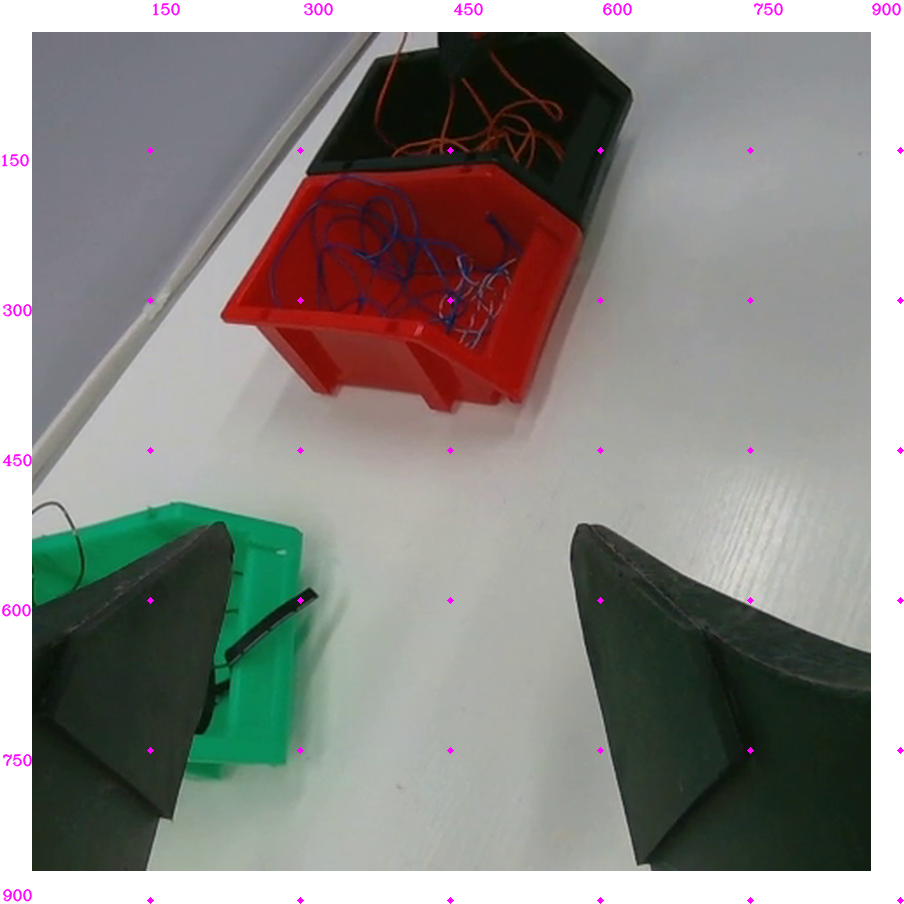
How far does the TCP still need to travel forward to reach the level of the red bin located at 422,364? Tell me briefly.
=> Still 193 millimeters.
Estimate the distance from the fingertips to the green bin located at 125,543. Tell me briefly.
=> 264 millimeters, roughly.
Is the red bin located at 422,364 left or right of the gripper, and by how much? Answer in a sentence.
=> I'd say 4 millimeters to the right.
